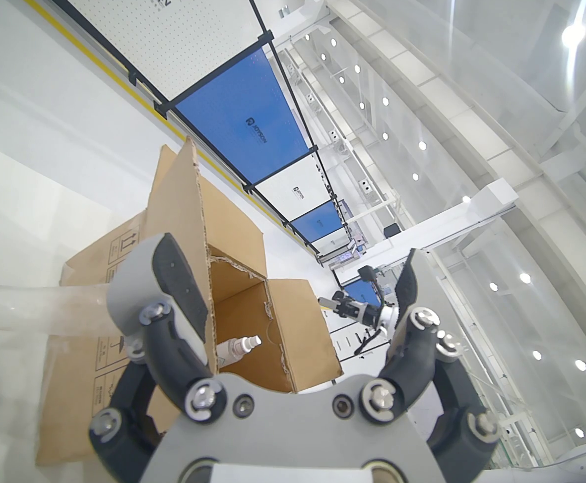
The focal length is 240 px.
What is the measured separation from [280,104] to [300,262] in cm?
264.4

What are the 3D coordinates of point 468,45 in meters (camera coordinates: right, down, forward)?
(4.383, -4.915, 5.389)

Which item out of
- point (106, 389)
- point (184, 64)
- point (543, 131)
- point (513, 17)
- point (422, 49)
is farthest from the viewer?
point (422, 49)

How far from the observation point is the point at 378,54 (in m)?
7.431

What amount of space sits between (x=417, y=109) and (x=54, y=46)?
337.74 inches

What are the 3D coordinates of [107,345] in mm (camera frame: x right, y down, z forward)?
(-174, 98, 215)

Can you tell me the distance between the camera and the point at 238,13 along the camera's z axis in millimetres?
1654

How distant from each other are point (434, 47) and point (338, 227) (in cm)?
602.3

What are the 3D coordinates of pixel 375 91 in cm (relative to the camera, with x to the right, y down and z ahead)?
(287.9, -526.8, 809.4)

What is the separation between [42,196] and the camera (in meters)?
0.322

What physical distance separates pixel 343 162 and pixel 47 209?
8890mm

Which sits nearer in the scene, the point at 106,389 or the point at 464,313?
the point at 106,389

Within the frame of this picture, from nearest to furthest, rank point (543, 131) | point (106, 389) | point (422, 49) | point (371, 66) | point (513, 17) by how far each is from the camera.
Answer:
point (106, 389) → point (513, 17) → point (543, 131) → point (422, 49) → point (371, 66)

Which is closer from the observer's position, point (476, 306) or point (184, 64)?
point (184, 64)

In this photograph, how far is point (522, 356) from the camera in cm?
685.4

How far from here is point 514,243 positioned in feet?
19.827

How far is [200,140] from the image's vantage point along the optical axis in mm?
2464

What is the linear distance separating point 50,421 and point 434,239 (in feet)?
24.231

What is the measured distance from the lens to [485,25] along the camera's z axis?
4795 millimetres

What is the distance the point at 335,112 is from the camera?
28.435ft

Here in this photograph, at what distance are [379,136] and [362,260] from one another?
16.126 ft

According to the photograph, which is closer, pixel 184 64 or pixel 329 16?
pixel 184 64

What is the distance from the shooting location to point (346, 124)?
8.757 metres
